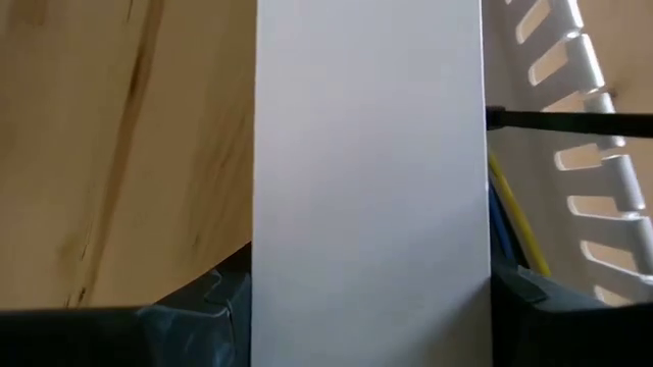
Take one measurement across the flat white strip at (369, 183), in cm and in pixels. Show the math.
Real size: about 5.4 cm
Edges: (254, 183), (487, 183)
Size in the image = 487 - 254 = 233 px
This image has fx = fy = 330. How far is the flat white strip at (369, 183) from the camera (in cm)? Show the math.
Distance from the camera = focal length * real size / size in the image = 330 * 5.4 / 233 = 7.6 cm
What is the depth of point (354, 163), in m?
0.078
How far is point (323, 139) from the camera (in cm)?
7.8
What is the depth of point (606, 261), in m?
0.115
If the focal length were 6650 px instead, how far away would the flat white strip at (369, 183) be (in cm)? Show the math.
Distance from the camera = focal length * real size / size in the image = 6650 * 5.4 / 233 = 154.1 cm
